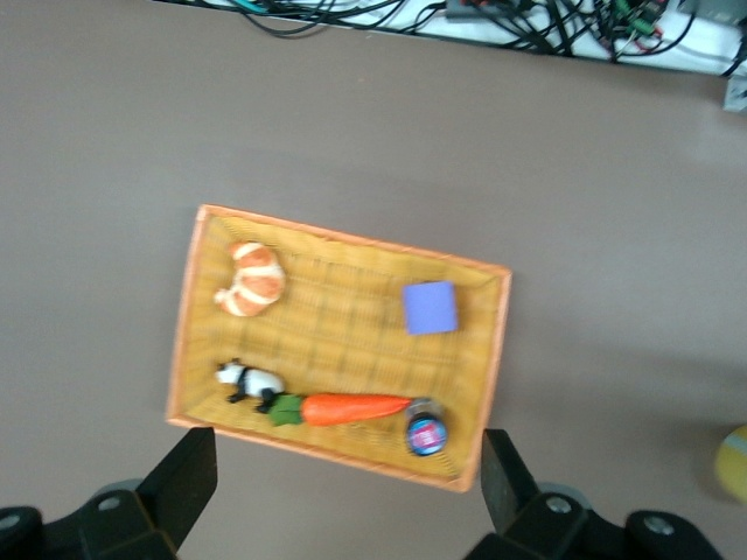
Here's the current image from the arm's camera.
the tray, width 277 mm
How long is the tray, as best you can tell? 400 mm
